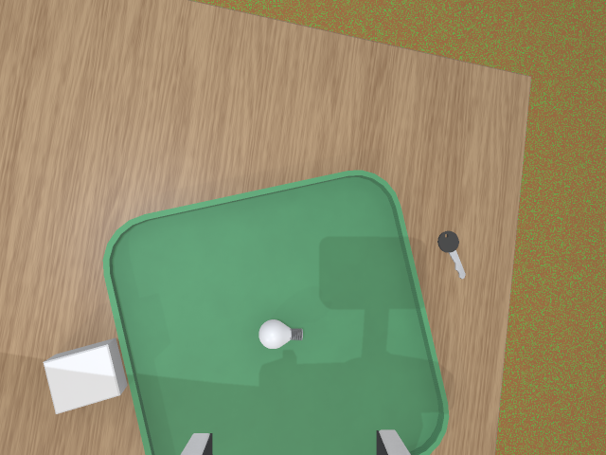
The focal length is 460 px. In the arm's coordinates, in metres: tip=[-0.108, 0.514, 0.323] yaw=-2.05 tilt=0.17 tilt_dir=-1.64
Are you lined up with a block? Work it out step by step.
Block: pixel (85, 375)
Where the gripper would land: (247, 323)
Error right in the picture ~ -0.140 m
Error up in the picture ~ -0.034 m
Picture right, in the arm's axes = (cos(yaw), sin(yaw)) = (cos(-2.05), sin(-2.05)) = (-0.461, -0.887)
Picture up, in the arm's axes = (-sin(yaw), cos(yaw)) = (0.887, -0.461)
Move = error right * picture right + error up * picture up = -0.140 * (-0.461, -0.887) + (-0.034) * (0.887, -0.461) = (0.034, 0.140) m
Goal = tip + move = (-0.108, 0.514) + (0.034, 0.140) = (-0.074, 0.654) m
Length of the move = sqrt(0.034**2 + 0.140**2) = 0.144 m
Lined up (within 0.02 m)? 0.144 >= 0.02, so no
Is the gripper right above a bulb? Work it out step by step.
Bulb: pixel (277, 334)
Where the gripper would land: (247, 323)
Error right in the picture ~ 0.026 m
Error up in the picture ~ -0.006 m
Picture right, in the arm's axes = (cos(yaw), sin(yaw)) = (cos(-2.05), sin(-2.05)) = (-0.461, -0.887)
Picture up, in the arm's axes = (-sin(yaw), cos(yaw)) = (0.887, -0.461)
Move = error right * picture right + error up * picture up = 0.026 * (-0.461, -0.887) + (-0.006) * (0.887, -0.461) = (-0.017, -0.020) m
Goal = tip + move = (-0.108, 0.514) + (-0.017, -0.020) = (-0.125, 0.494) m
Length of the move = sqrt((-0.017)**2 + (-0.020)**2) = 0.026 m
Lined up (within 0.02 m)? 0.026 >= 0.02, so no
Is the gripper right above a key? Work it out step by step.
Key: pixel (451, 248)
Where the gripper would land: (247, 323)
Error right in the picture ~ 0.216 m
Error up in the picture ~ 0.073 m
Picture right, in the arm's axes = (cos(yaw), sin(yaw)) = (cos(-2.05), sin(-2.05)) = (-0.461, -0.887)
Picture up, in the arm's axes = (-sin(yaw), cos(yaw)) = (0.887, -0.461)
Move = error right * picture right + error up * picture up = 0.216 * (-0.461, -0.887) + 0.073 * (0.887, -0.461) = (-0.035, -0.225) m
Goal = tip + move = (-0.108, 0.514) + (-0.035, -0.225) = (-0.143, 0.289) m
Length of the move = sqrt((-0.035)**2 + (-0.225)**2) = 0.228 m
Lined up (within 0.02 m)? 0.228 >= 0.02, so no
